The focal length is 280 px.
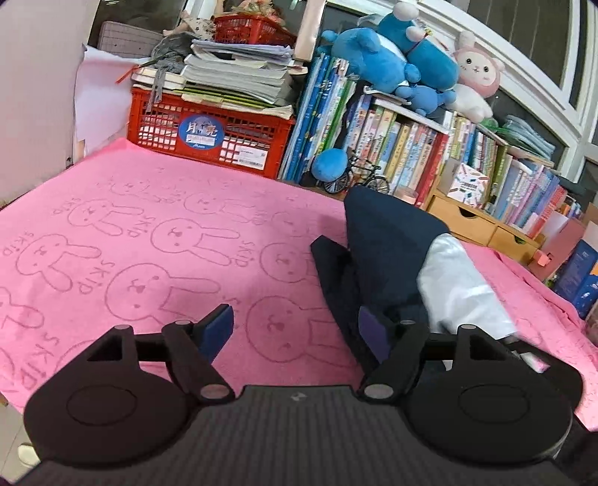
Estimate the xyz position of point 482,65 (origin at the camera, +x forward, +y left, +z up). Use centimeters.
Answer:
(50.7, -48.7, 46.8)

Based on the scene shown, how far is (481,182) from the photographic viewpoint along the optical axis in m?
0.594

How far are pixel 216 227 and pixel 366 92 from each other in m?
0.415

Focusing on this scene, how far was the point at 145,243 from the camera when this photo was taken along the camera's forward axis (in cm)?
26.8

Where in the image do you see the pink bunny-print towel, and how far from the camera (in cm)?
[131,243], 26.0 cm

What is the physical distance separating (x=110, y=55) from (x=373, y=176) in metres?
0.622

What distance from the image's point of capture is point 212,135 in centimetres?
53.2

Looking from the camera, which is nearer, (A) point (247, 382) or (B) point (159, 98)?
(A) point (247, 382)

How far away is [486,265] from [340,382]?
0.535m

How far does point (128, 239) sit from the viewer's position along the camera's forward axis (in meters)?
0.263

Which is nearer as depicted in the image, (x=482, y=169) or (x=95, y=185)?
(x=95, y=185)

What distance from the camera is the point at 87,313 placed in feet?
0.559

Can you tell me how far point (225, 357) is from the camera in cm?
19.1

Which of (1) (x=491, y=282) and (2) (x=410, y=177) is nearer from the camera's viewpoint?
(1) (x=491, y=282)

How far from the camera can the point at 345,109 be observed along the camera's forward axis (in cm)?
54.1

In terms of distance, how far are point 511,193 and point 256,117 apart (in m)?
0.700

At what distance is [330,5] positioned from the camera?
555mm

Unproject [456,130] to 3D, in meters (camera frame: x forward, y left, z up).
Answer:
(0.591, -0.403, 0.286)

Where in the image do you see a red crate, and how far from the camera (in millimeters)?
[209,138], 534 millimeters
